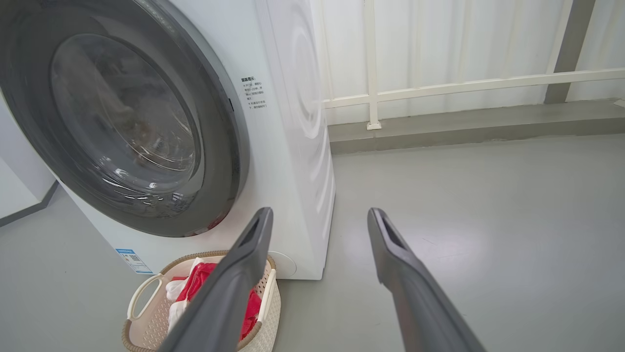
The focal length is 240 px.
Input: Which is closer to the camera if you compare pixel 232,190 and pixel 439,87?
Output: pixel 232,190
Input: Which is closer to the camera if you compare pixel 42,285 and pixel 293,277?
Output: pixel 293,277
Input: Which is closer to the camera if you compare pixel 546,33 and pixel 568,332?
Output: pixel 568,332
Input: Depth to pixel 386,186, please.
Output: approximately 89.9 cm
